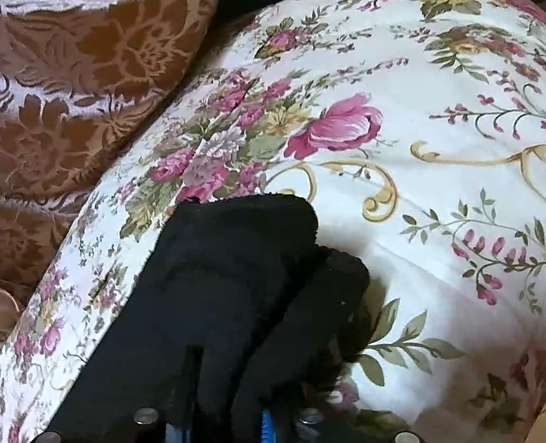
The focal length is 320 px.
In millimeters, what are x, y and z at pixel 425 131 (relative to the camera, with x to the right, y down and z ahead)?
(79, -48, 147)

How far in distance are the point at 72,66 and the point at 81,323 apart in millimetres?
355

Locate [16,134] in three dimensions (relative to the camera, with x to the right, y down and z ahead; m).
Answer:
(-0.384, -0.154, 0.367)

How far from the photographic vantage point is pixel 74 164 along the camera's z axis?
0.47 meters

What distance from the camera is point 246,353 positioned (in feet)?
0.33

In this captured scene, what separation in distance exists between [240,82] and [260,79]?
35 mm

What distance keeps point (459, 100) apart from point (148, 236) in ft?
0.89

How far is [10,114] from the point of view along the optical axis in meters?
0.34

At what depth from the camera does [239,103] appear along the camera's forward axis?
1.085 ft

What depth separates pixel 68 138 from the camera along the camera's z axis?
0.42 metres

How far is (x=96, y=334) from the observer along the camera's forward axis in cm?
23.6

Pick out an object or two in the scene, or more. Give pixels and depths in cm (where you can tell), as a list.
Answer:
- pants (255, 244)
- floral bedspread (443, 114): 14.6 cm

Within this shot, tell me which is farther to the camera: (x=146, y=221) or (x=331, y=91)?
(x=146, y=221)

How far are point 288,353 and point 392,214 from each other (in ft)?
0.24

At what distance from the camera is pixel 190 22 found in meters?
0.40

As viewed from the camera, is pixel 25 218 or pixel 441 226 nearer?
pixel 441 226

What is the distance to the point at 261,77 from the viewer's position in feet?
1.10

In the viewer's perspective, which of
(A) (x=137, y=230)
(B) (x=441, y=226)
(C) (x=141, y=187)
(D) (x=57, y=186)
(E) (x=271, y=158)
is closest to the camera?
(B) (x=441, y=226)
